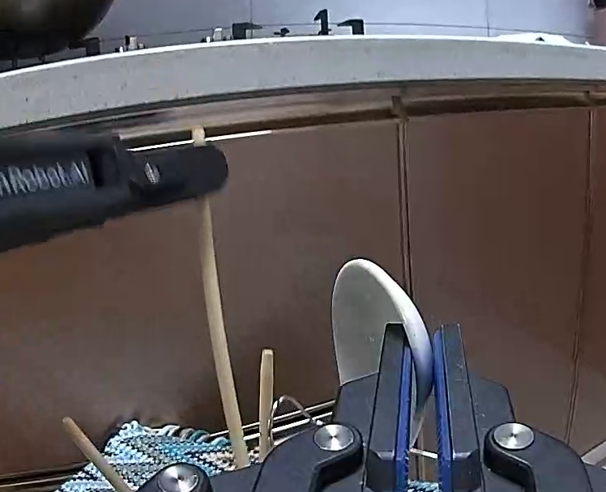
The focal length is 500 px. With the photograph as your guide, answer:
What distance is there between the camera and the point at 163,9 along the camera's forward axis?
87.7cm

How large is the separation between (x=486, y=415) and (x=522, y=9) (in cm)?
131.2

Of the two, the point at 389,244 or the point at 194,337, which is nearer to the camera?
the point at 194,337

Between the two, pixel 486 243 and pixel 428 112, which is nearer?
pixel 428 112

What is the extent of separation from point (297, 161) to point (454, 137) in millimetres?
175

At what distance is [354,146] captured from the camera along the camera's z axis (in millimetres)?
468

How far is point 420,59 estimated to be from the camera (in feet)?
1.49

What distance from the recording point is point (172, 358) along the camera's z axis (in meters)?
0.47

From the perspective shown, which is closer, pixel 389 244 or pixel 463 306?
pixel 389 244

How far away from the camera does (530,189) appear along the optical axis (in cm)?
55.3

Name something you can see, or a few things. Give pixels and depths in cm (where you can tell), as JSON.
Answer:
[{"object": "long white tabletop", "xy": [328, 63], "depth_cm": 42.9}, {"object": "white ceramic spoon", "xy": [370, 315]}]

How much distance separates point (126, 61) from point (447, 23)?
0.91 meters

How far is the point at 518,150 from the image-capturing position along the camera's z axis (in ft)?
1.74

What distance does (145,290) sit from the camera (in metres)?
0.44

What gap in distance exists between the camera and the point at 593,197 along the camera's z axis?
0.59m

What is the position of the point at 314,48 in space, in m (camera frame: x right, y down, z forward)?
(0.005, -0.174, 0.421)

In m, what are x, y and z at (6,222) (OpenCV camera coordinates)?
(-0.057, -0.003, 0.082)

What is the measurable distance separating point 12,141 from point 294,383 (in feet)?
1.53
